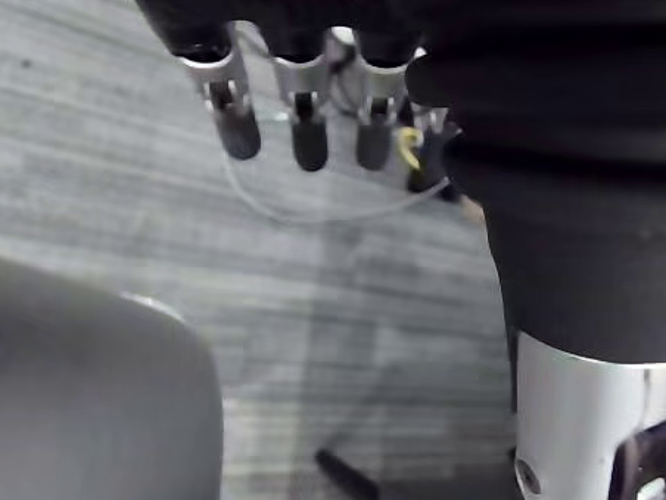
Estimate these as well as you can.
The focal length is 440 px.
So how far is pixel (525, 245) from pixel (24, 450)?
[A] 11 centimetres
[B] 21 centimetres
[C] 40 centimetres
[A] 11 centimetres
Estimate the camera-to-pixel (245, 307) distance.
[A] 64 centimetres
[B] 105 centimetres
[A] 64 centimetres
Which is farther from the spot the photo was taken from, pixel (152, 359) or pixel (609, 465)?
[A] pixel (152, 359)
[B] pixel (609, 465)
[A] pixel (152, 359)
